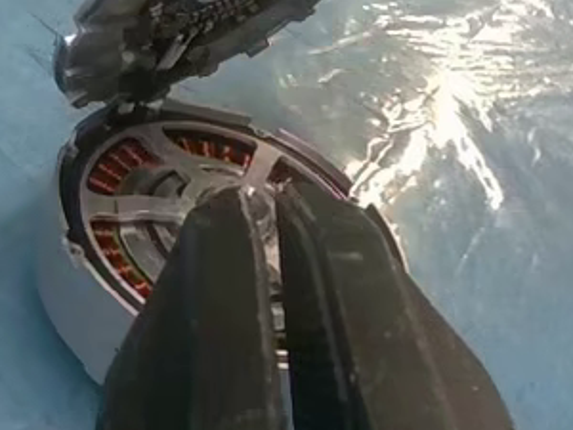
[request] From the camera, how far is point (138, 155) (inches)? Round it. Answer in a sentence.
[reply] The distance between the lens and point (138, 155) is 7 in.
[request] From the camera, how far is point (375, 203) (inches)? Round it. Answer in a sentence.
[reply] The distance between the lens and point (375, 203) is 11 in.
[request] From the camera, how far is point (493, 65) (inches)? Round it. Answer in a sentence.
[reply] The distance between the lens and point (493, 65) is 17 in.
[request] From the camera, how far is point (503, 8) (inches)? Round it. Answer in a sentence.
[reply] The distance between the lens and point (503, 8) is 20 in.
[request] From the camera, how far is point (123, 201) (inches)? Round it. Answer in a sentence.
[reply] The distance between the lens and point (123, 201) is 7 in.
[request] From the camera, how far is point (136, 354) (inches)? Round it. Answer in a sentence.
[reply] The distance between the lens and point (136, 354) is 3 in.
